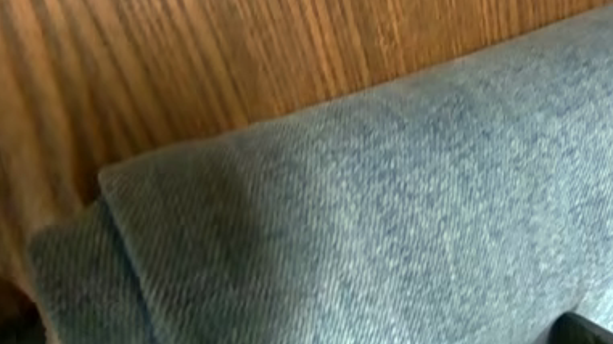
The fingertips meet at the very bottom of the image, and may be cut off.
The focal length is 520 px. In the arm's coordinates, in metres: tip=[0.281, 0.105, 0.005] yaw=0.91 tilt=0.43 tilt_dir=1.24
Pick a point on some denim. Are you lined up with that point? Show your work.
Denim: pixel (316, 274)
Spot straight below the gripper: (295, 340)
Offset right in the image ≈ -0.004 m
Offset up in the image ≈ 0.023 m
Image right, in the arm's axes = (cos(yaw), sin(yaw)) = (cos(0.91), sin(0.91)) = (0.614, 0.790)
Image up, in the arm's axes = (-sin(yaw), cos(yaw)) = (-0.790, 0.614)
Move = offset right · image right + offset up · image up = -0.004 · (0.614, 0.790) + 0.023 · (-0.790, 0.614) = (-0.021, 0.011) m
New position = tip + move = (0.281, 0.105) + (-0.021, 0.011) = (0.260, 0.116) m
Length of the move = √((-0.021)² + 0.011²) = 0.024 m
Lined up (within 0.02 m)? 0.024 ≥ 0.02, so no
